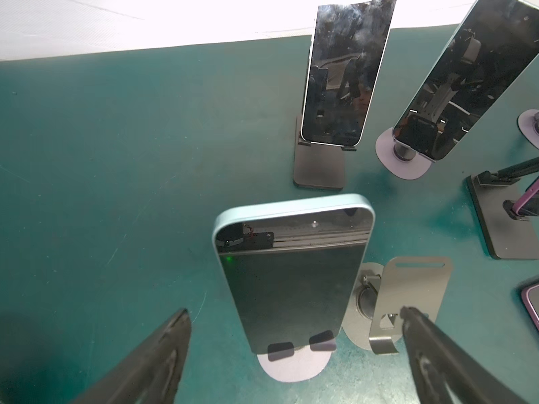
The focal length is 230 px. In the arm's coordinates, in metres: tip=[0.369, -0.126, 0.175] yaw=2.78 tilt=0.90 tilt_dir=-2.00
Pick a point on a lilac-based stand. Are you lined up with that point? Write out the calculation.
Lilac-based stand: at (291, 369)
Where the gripper would land if it went straight down: (286, 317)
Offset right in the picture ≈ 0.012 m
Offset up in the picture ≈ -0.049 m
Picture right, in the arm's axes = (cos(yaw), sin(yaw)) = (cos(2.78), sin(2.78)) = (-0.935, 0.354)
Picture up, in the arm's axes = (-sin(yaw), cos(yaw)) = (-0.354, -0.935)
Move = offset right * picture right + offset up * picture up = 0.012 * (-0.935, 0.354) + (-0.049) * (-0.354, -0.935) = (0.006, 0.050) m
New position = tip + move = (0.369, -0.126) + (0.006, 0.050) = (0.375, -0.076) m
Distance to move = sqrt(0.006^2 + 0.050^2) = 0.050 m
Lined up (within 0.02 m)? 0.050 >= 0.02, so no
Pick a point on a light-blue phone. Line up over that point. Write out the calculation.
Light-blue phone: at (293, 276)
Where the gripper would land if it went straight down: (286, 317)
Offset right in the picture ≈ 0.001 m
Offset up in the picture ≈ 0.020 m
Picture right, in the arm's axes = (cos(yaw), sin(yaw)) = (cos(2.78), sin(2.78)) = (-0.935, 0.354)
Picture up, in the arm's axes = (-sin(yaw), cos(yaw)) = (-0.354, -0.935)
Move = offset right * picture right + offset up * picture up = 0.001 * (-0.935, 0.354) + 0.020 * (-0.354, -0.935) = (-0.008, -0.018) m
New position = tip + move = (0.369, -0.126) + (-0.008, -0.018) = (0.361, -0.144) m
Distance to move = sqrt((-0.008)^2 + (-0.018)^2) = 0.01970 m
Lined up already (within 0.02 m)? 0.01970 < 0.02, so yes
